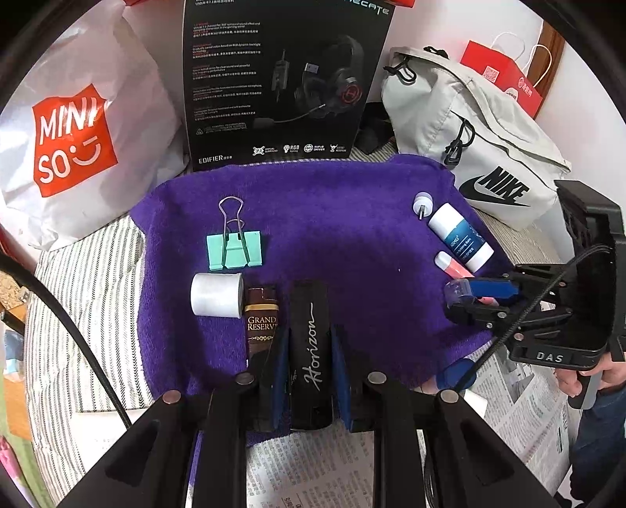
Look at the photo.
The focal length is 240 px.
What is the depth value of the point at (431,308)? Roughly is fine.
About 19 cm

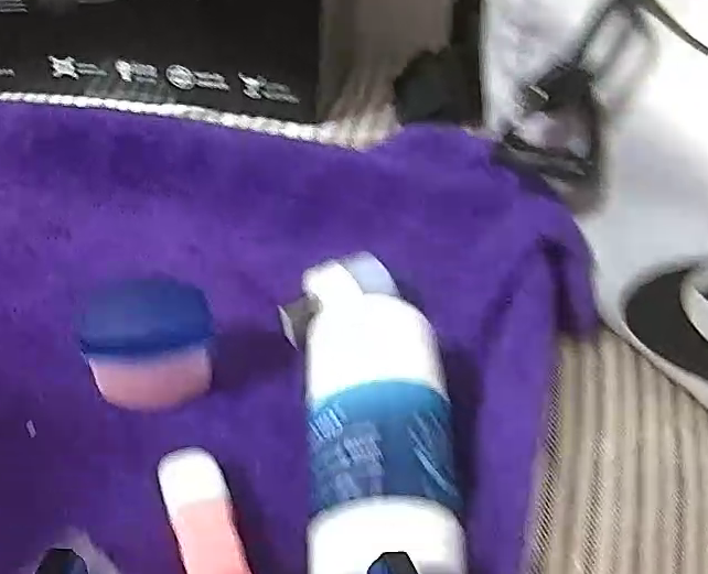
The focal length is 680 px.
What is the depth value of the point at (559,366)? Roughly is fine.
About 23 cm

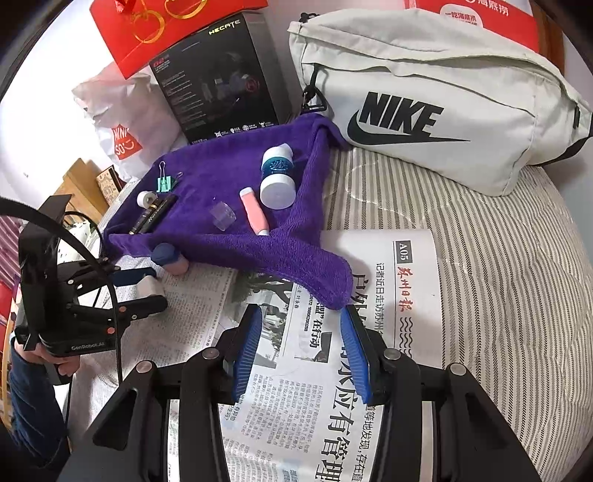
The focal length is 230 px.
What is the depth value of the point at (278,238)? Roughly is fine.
About 16 cm

